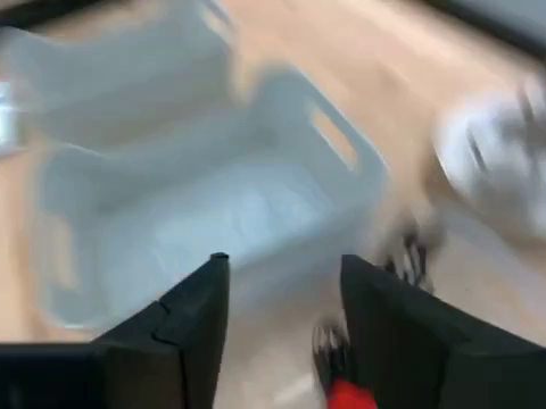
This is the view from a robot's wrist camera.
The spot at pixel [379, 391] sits 3.2 inches from the camera.
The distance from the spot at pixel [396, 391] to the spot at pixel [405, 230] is 8.4 inches.
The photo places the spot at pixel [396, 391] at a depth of 2.9 inches.
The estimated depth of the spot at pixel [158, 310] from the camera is 2.7 inches.
